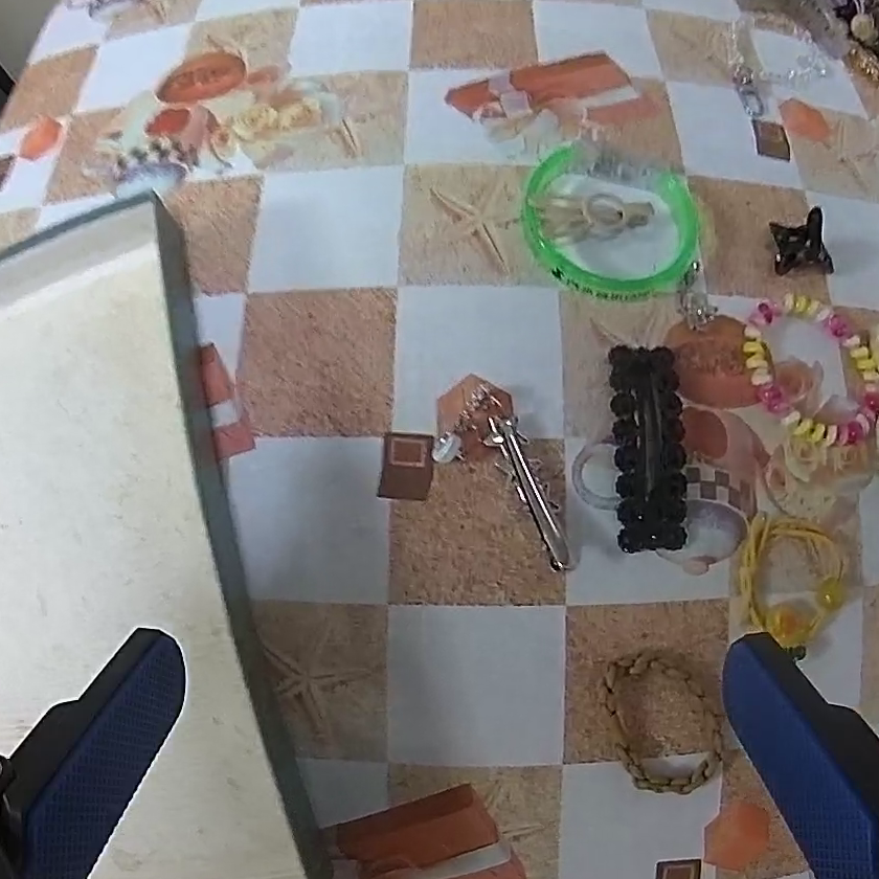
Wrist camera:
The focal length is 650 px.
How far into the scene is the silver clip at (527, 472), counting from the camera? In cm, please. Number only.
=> 24.1
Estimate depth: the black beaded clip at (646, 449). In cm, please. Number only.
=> 23.9
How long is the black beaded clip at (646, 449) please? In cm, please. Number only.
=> 8.1
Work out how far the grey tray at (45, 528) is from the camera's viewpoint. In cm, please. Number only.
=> 24.0
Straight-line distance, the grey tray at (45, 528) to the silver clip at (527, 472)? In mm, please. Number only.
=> 207
